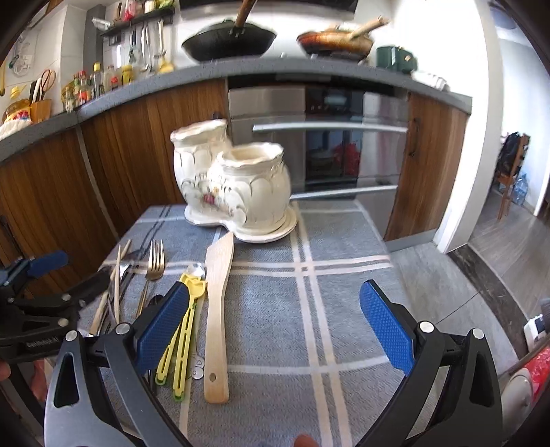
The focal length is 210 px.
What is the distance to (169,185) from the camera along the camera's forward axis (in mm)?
560

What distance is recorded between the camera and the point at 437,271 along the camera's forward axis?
0.812 metres

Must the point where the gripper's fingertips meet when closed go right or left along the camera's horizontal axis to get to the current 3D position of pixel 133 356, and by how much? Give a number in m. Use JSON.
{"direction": "left", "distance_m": 0.053}

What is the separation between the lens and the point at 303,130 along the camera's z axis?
1.653 feet

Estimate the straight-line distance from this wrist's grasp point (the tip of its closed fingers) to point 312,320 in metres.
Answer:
0.090

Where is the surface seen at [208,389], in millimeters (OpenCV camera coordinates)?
(-51, 132, 127)

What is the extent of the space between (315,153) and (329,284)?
46.3cm

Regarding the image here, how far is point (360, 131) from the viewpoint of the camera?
564 millimetres

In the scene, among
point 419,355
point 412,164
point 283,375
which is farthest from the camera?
point 412,164

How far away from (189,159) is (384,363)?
0.312 metres

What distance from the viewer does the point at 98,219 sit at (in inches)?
20.06

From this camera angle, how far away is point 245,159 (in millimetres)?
274

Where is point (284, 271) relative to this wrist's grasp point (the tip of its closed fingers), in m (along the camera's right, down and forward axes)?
(0.014, 0.018, 0.117)

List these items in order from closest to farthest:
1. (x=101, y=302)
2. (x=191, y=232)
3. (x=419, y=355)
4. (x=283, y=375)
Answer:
1. (x=419, y=355)
2. (x=283, y=375)
3. (x=101, y=302)
4. (x=191, y=232)

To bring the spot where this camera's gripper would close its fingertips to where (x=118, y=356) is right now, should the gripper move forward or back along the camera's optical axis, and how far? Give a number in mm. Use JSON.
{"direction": "back", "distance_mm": 82}

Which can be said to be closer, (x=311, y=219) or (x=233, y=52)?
(x=311, y=219)

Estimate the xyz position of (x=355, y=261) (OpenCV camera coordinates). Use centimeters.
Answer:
(10.4, 4.5, 24.9)

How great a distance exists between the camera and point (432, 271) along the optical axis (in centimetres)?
81.5

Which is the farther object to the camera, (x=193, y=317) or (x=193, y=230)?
(x=193, y=230)

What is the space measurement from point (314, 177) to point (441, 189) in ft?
2.260

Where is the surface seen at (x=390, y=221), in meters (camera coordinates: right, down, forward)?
(0.501, -0.018, 0.801)

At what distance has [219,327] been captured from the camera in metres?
0.172

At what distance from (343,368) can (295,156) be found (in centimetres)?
54.5

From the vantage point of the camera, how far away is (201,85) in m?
0.425

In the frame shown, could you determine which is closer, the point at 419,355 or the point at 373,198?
the point at 419,355

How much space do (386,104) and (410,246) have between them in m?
0.745

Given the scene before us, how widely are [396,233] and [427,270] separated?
0.907ft
